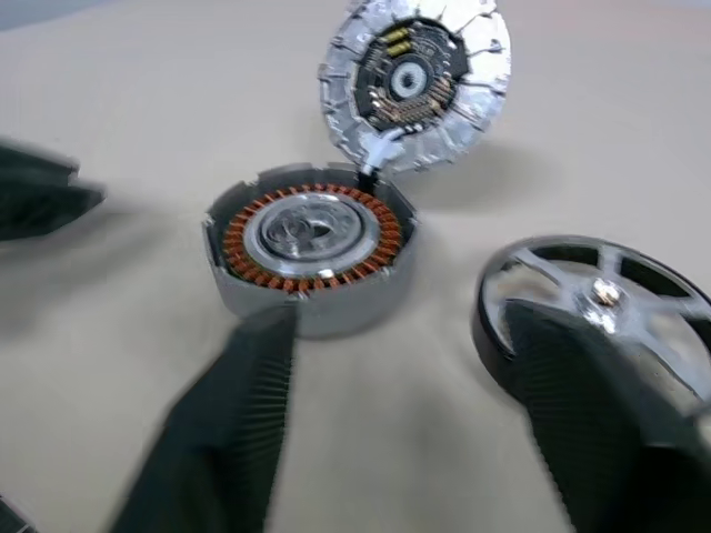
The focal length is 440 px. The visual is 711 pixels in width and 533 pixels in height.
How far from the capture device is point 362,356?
0.173m

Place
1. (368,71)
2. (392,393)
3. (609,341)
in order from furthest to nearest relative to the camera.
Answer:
(368,71) > (392,393) > (609,341)

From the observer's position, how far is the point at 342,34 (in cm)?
21.9

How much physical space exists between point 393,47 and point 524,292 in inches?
5.23

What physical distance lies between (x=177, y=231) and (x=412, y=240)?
13.0 cm

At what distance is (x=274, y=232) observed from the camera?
0.631 ft

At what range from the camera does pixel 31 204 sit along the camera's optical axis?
190mm

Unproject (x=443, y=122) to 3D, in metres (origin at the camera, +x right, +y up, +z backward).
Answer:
(0.043, 0.067, -0.203)

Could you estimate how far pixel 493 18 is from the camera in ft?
0.626

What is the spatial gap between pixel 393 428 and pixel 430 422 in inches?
0.51

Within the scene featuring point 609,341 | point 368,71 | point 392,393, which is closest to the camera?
point 609,341

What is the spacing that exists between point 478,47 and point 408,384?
150 millimetres

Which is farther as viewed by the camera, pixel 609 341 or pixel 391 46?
pixel 391 46

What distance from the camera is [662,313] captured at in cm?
15.0

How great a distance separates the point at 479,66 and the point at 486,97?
1.5 cm

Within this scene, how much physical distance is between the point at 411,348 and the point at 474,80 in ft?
0.401

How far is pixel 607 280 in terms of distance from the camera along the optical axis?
0.521ft

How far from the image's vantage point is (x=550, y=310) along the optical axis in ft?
0.306

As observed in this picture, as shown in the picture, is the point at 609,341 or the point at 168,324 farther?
the point at 168,324

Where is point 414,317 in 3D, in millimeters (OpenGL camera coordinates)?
(27, -21, -187)

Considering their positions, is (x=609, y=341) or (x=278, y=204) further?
(x=278, y=204)

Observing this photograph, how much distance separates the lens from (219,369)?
0.234ft

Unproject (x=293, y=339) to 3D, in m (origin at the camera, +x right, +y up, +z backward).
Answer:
(-0.012, -0.016, -0.096)
